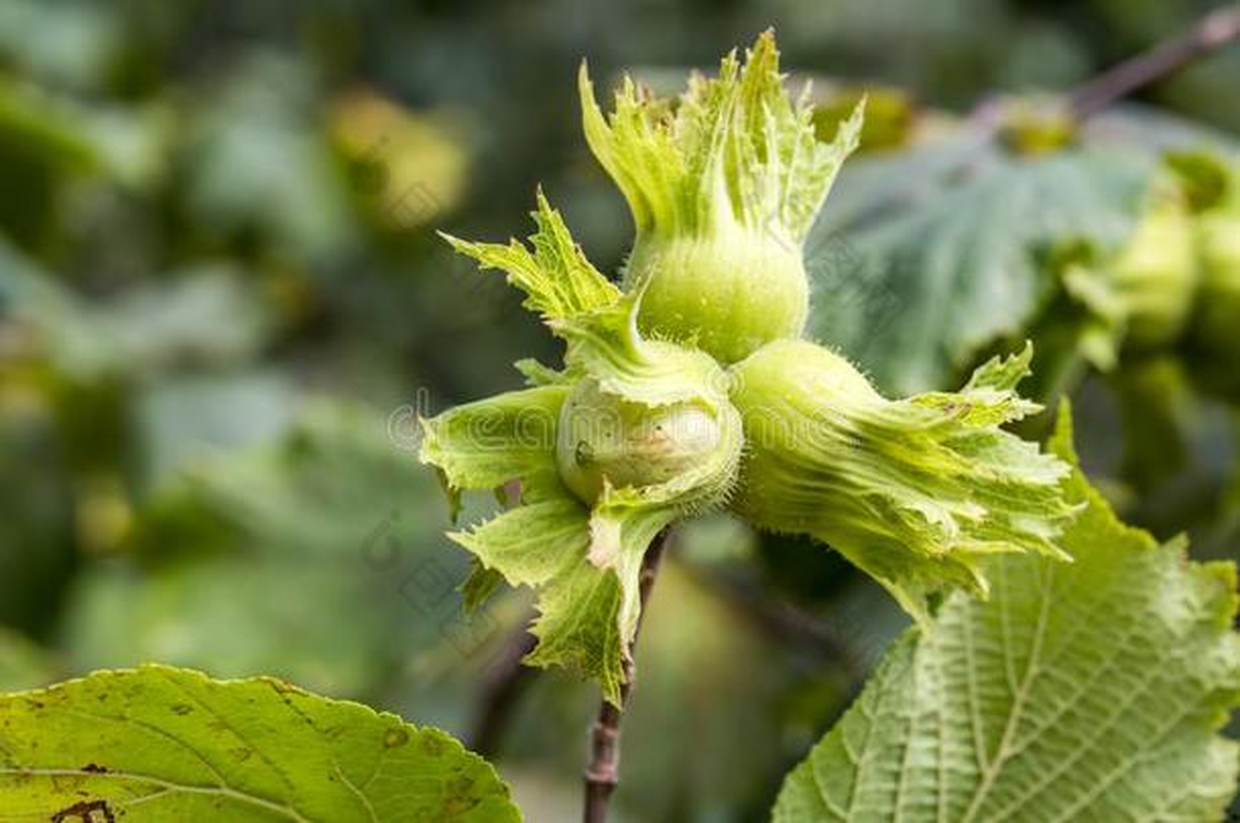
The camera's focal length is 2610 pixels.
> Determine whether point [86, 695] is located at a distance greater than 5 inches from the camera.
yes
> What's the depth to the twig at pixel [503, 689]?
roughly 14.1 inches
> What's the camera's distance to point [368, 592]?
roughly 17.9 inches
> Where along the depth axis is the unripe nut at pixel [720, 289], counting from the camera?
roughly 10.3 inches
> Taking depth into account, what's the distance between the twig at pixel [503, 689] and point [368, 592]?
roughly 4.0 inches
